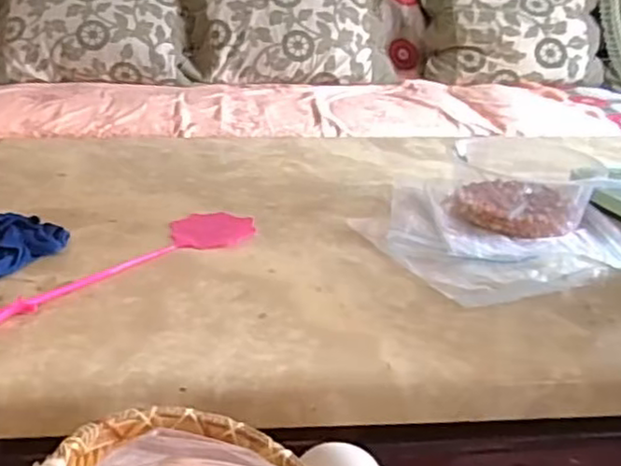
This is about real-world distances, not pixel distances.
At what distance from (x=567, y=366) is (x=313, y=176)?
610 mm

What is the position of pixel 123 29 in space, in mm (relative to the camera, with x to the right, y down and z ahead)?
(-644, -701, 2171)

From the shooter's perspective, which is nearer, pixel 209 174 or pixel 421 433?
pixel 421 433

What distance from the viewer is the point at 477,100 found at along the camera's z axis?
242.5cm

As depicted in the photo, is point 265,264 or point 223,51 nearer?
point 265,264

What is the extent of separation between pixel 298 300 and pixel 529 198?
539 mm

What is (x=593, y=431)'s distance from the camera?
87.8 cm

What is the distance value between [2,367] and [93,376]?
0.320 feet

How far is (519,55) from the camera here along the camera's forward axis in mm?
2697

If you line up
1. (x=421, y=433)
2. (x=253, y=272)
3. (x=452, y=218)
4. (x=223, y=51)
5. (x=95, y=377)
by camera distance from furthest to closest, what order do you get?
(x=223, y=51) → (x=452, y=218) → (x=253, y=272) → (x=421, y=433) → (x=95, y=377)

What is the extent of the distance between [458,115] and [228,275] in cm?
149.8

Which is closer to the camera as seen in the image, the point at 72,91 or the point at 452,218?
the point at 452,218

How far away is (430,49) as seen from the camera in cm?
270.4

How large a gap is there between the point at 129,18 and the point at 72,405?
1.820 meters

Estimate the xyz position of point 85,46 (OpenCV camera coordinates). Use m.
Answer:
(-0.775, -0.641, 2.154)

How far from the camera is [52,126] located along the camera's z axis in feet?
5.954

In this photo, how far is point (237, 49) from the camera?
231.7cm

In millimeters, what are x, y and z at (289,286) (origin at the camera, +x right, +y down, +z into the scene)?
(-32, 67, 894)

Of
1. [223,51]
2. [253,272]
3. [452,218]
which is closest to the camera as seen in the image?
[253,272]

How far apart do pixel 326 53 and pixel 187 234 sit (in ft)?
5.336

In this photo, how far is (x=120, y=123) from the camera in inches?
73.09

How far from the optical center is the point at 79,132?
1.815 meters

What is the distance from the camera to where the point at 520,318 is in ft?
2.888
